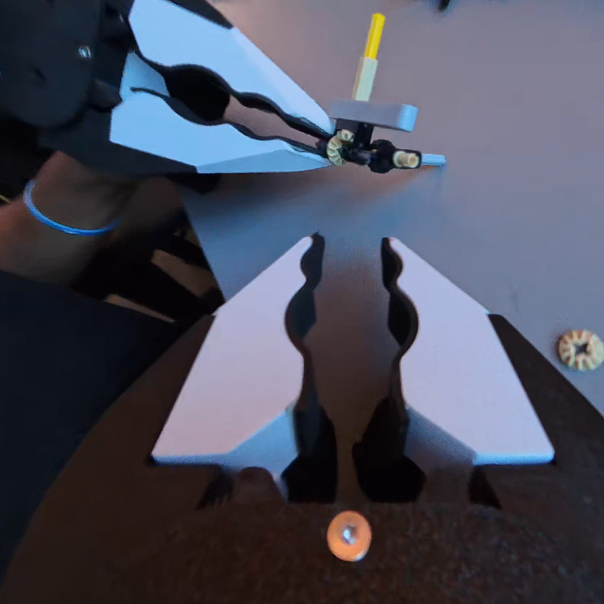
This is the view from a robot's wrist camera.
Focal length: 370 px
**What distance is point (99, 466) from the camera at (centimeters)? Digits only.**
6.9

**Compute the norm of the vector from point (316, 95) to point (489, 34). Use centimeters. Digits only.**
10.3

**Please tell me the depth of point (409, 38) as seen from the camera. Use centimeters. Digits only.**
19.5

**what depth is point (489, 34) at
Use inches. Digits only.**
6.5

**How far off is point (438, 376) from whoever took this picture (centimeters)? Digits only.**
7.5

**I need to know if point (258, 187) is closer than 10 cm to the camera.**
no

